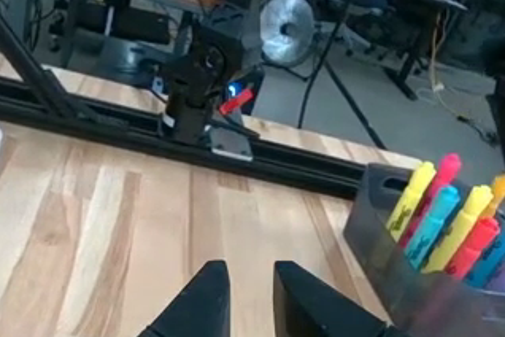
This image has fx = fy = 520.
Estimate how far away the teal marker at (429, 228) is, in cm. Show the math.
True size ≈ 7.7 cm
Edge pixels: (410, 261), (453, 188)
Size in the image = sqrt((453 - 410)^2 + (261 - 188)^2) = 85 px
Distance = focal length * true size / size in the image = 520 * 7.7 / 85 = 47.1 cm
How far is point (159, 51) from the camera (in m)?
3.03
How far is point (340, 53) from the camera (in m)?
4.86
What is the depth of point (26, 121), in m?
0.57
